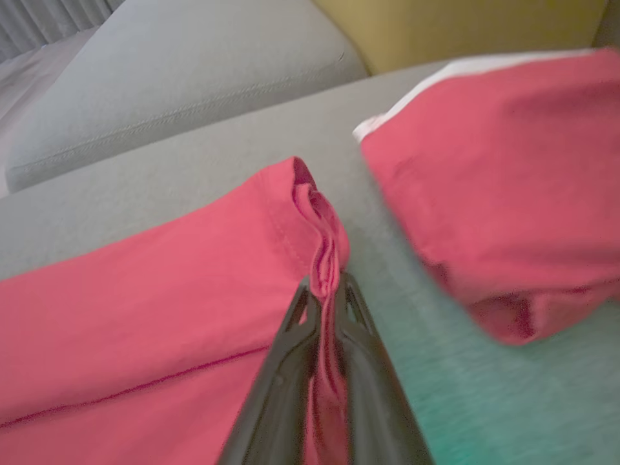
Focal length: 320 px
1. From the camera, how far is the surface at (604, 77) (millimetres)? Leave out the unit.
140
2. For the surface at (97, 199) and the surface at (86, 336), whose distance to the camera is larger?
surface at (97, 199)
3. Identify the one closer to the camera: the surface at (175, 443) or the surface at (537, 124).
surface at (175, 443)
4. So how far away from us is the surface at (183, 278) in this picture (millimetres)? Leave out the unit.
147
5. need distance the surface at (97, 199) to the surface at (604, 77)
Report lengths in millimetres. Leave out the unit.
309
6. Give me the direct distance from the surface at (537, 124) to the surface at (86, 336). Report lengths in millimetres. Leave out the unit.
217
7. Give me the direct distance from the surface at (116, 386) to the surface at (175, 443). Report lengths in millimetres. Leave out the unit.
37
